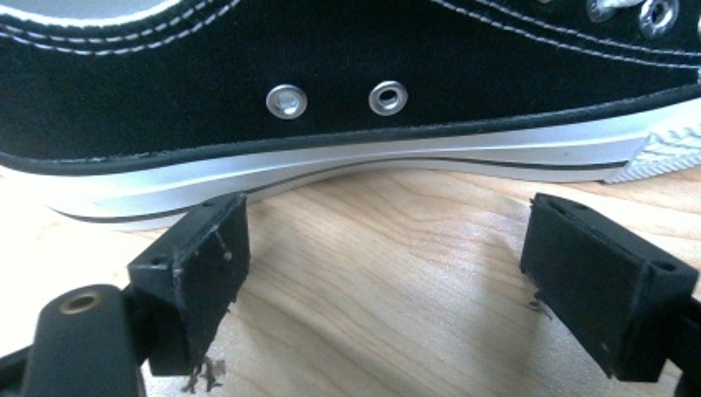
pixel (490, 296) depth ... 13 cm
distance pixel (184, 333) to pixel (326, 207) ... 8 cm
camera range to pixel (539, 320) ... 13 cm
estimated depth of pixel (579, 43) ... 9 cm
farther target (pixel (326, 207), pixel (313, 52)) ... pixel (326, 207)
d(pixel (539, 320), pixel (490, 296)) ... 2 cm
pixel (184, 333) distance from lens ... 7 cm
